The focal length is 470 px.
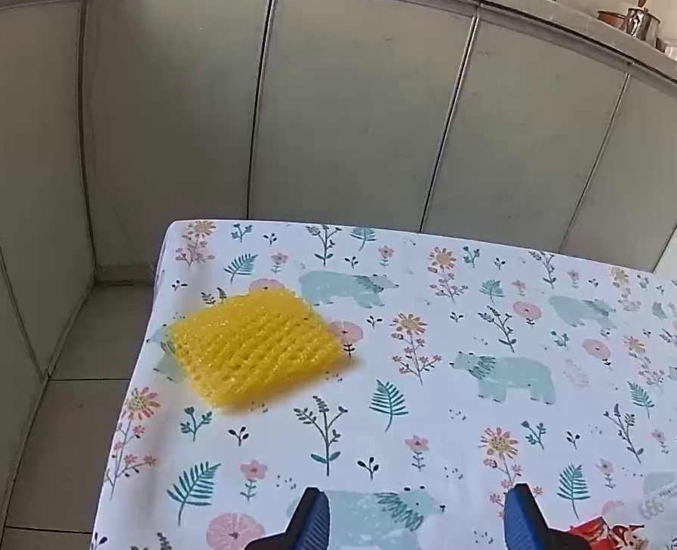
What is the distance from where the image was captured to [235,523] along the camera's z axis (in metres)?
0.160

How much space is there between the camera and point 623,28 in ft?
3.514

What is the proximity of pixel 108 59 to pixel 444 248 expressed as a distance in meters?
0.816

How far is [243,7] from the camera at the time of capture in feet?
2.531

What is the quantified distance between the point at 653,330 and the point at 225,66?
838mm

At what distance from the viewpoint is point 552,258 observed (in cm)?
36.2

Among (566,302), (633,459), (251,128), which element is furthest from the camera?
(251,128)

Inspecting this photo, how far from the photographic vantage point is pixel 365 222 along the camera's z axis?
3.478ft

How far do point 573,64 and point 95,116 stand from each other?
3.272 feet

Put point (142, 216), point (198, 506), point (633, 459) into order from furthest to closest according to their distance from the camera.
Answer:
point (142, 216)
point (633, 459)
point (198, 506)

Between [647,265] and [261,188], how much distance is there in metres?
1.110

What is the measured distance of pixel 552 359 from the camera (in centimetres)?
26.9

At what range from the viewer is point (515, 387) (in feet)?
0.799

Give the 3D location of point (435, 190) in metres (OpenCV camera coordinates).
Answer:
(0.210, -0.195, 1.028)

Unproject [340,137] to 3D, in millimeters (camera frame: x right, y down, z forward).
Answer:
(-3, -286, 941)

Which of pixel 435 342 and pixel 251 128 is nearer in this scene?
pixel 435 342

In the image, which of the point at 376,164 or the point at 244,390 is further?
the point at 376,164

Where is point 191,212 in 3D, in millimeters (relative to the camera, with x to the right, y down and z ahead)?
(-325, -148, 993)

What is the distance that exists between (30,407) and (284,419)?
732 millimetres

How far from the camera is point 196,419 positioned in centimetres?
20.1

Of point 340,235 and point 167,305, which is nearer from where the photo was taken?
point 167,305

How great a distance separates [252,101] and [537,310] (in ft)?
2.460

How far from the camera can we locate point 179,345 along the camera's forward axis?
8.61 inches
